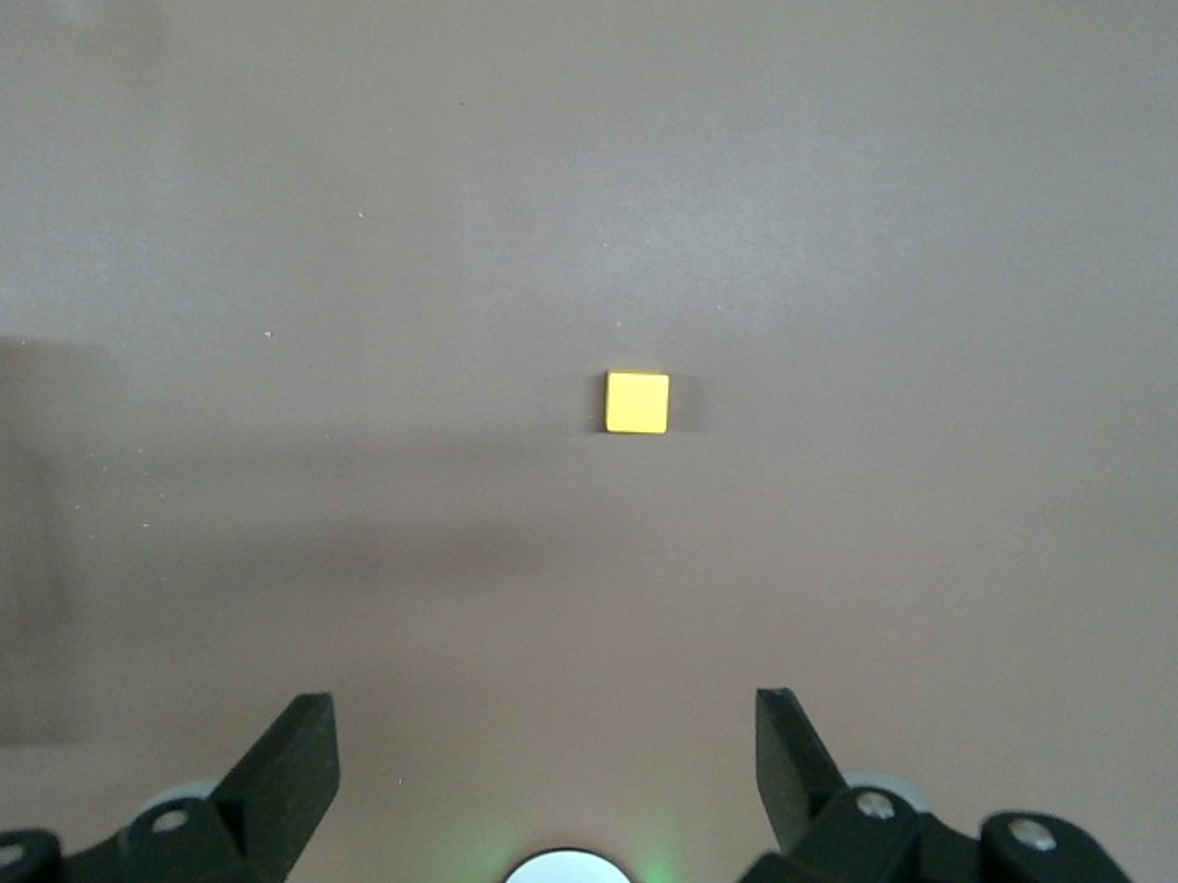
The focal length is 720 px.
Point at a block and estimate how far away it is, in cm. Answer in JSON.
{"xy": [637, 401], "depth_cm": 61.7}
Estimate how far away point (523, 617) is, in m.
0.685
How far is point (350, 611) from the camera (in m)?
0.683
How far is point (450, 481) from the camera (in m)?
0.662
